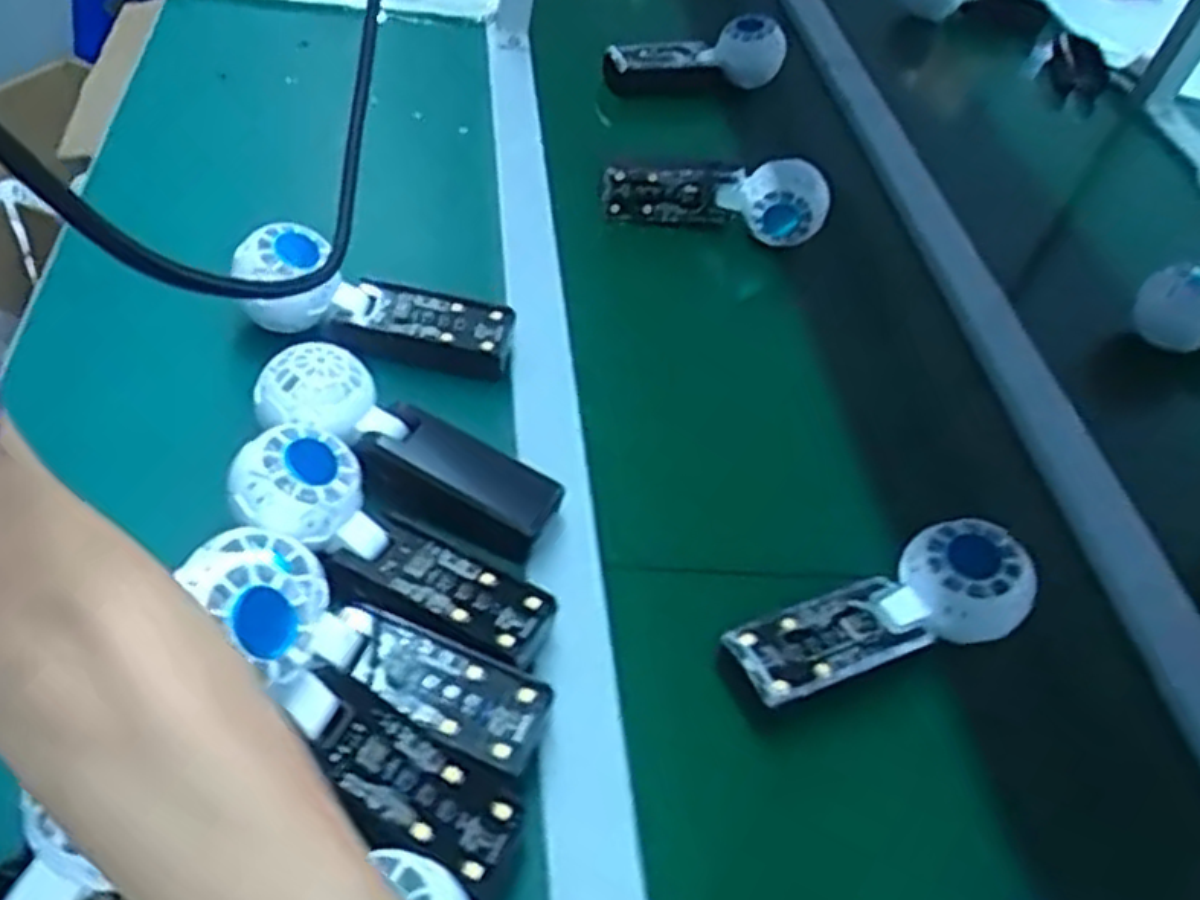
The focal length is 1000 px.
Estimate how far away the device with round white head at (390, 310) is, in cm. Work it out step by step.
Edges: (230, 266), (513, 331)
True span: about 17.5 cm
Span in pixels = sqrt((513 - 230)^2 + (331 - 266)^2) = 290 px
Depth = focal length * true span / span in pixels = 1000 * 17.5 / 290 = 60.3 cm
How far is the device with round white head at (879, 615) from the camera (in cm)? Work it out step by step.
Edges: (726, 652), (1032, 557)
True span: about 15.9 cm
Span in pixels = sqrt((1032 - 726)^2 + (652 - 557)^2) = 320 px
Depth = focal length * true span / span in pixels = 1000 * 15.9 / 320 = 49.7 cm
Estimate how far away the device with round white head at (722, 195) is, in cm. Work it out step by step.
Edges: (604, 211), (831, 201)
True span: about 17.0 cm
Span in pixels = sqrt((831 - 604)^2 + (211 - 201)^2) = 227 px
Depth = focal length * true span / span in pixels = 1000 * 17.0 / 227 = 74.9 cm
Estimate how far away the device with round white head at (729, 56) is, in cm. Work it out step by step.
Edges: (604, 54), (786, 52)
True span: about 16.9 cm
Span in pixels = sqrt((786 - 604)^2 + (54 - 52)^2) = 182 px
Depth = focal length * true span / span in pixels = 1000 * 16.9 / 182 = 92.9 cm
